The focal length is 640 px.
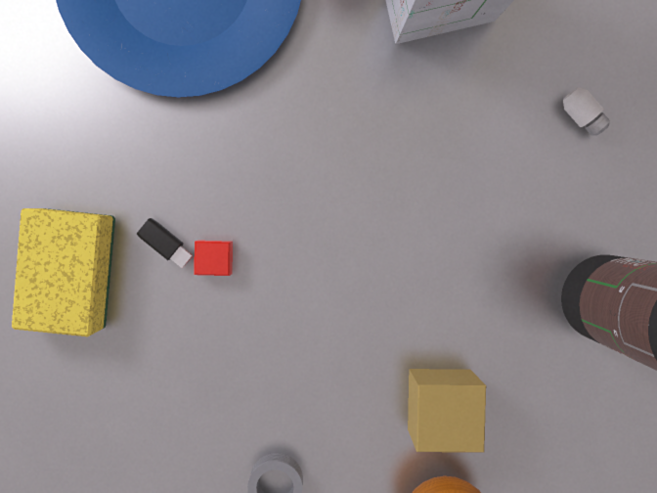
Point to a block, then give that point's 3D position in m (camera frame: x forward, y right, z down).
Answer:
(446, 410), at (0.513, 0.094, 0.130)

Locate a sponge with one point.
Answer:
[63,271]

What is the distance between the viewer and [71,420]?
0.565 metres

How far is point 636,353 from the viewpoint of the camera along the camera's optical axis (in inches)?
17.49

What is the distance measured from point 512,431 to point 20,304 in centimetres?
43.1

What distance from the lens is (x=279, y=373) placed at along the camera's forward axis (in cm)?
56.5

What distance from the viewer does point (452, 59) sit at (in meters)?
0.552

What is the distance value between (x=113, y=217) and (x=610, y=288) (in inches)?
15.91

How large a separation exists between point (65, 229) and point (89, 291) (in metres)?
0.054

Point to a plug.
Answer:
[164, 243]

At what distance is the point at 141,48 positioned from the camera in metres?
0.540

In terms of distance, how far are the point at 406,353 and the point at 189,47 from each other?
32.2 centimetres

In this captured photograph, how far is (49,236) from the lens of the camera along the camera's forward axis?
0.517m

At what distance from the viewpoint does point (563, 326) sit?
0.566 metres

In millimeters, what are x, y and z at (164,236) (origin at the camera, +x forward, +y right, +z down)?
(545, -139, -9)

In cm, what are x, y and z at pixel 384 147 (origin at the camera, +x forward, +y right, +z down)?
(55.6, 4.8, -8.6)

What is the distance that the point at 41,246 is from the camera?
0.517m
